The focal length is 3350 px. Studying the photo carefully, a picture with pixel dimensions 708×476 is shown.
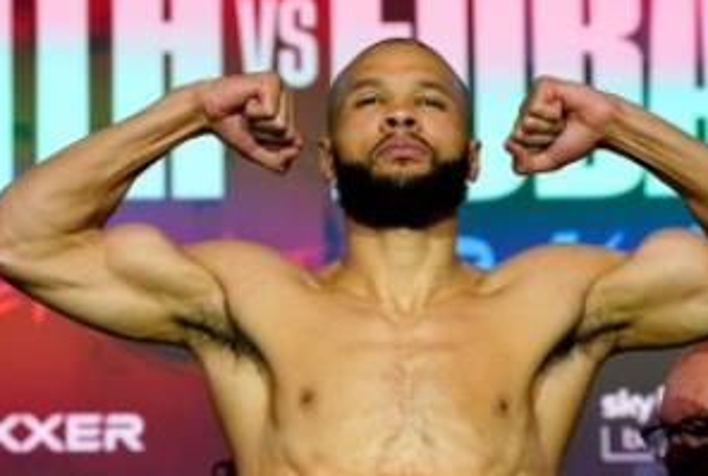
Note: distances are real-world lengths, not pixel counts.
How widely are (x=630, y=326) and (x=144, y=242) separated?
69cm

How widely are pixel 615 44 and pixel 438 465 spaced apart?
7.89ft

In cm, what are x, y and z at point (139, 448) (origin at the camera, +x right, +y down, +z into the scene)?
(-43, 42, 669)

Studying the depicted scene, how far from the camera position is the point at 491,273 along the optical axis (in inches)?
186

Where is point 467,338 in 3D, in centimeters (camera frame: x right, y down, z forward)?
(16, 14, 459)

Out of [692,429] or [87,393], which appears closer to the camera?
[692,429]

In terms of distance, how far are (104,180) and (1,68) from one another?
2.08m

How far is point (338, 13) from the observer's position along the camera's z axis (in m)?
6.74

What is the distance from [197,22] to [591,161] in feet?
2.76

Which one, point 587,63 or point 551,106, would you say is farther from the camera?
point 587,63

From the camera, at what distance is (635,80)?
6732mm

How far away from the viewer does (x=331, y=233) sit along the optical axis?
6681 mm

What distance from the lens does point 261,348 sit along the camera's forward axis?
4.60 meters

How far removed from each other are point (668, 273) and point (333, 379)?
512 mm

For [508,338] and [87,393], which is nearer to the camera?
[508,338]

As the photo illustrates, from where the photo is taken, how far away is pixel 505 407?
14.9ft

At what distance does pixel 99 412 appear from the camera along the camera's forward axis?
6693mm

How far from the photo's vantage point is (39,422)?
6.68 metres

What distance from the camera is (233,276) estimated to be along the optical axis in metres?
4.65

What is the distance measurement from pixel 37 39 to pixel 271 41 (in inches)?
18.6

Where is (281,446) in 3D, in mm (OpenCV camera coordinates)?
(-99, 283, 4545)
